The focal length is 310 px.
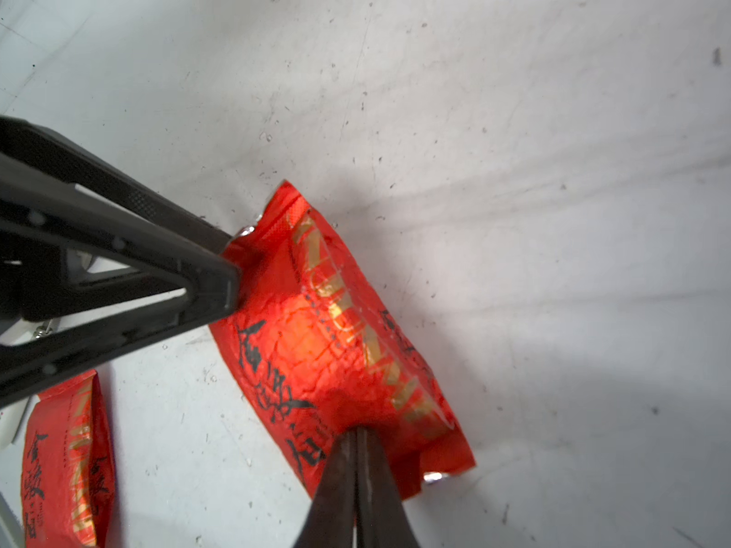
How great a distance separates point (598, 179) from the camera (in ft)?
0.306

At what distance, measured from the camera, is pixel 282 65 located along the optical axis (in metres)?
0.153

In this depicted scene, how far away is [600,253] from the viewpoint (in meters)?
0.090

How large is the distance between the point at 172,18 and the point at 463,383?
0.276 m

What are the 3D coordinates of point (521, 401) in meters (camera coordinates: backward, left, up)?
(-0.093, -0.046, -0.036)

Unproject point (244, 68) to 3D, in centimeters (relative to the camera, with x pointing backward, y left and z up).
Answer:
(-16.4, 6.6, 10.4)

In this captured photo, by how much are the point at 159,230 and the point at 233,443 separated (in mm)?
95

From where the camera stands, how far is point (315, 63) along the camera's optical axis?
0.473 ft

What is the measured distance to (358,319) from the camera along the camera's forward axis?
8.8 centimetres

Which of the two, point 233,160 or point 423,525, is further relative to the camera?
point 233,160

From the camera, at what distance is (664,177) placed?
0.088 m

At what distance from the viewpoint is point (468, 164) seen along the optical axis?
0.108 metres

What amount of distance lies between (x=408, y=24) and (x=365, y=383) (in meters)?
0.133

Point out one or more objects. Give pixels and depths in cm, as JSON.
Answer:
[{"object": "red pouch", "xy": [331, 341], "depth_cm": 8.9}]

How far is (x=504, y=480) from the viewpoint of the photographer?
0.303ft

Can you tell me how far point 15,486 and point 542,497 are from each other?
32.1cm

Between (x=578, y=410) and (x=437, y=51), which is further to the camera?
(x=437, y=51)

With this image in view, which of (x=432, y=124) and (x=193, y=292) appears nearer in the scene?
(x=193, y=292)
